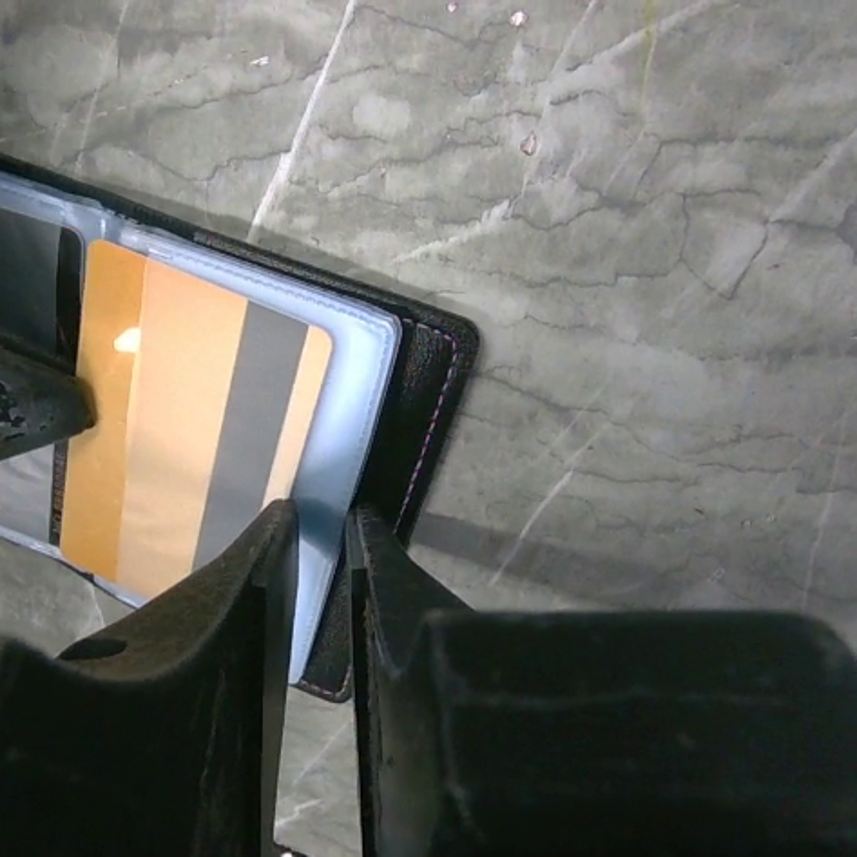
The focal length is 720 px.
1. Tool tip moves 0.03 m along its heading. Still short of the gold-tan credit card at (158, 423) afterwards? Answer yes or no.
No
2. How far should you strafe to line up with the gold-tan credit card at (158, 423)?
I'd say 0.038 m to the left.
